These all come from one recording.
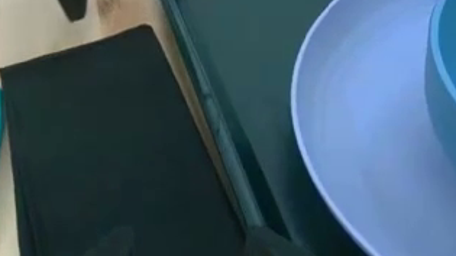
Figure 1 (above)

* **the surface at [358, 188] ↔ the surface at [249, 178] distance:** 6 cm
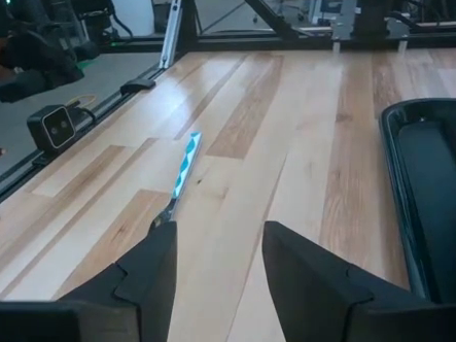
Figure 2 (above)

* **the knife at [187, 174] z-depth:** 35 cm
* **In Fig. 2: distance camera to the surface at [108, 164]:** 38 cm
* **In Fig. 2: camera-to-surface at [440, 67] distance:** 56 cm
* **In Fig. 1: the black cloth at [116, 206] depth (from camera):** 27 cm
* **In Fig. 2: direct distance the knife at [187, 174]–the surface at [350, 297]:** 29 cm
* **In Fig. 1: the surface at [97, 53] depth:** 34 cm
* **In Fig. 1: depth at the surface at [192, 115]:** 31 cm
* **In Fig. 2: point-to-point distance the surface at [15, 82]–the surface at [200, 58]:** 42 cm
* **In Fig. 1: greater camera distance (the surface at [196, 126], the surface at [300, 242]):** the surface at [196, 126]
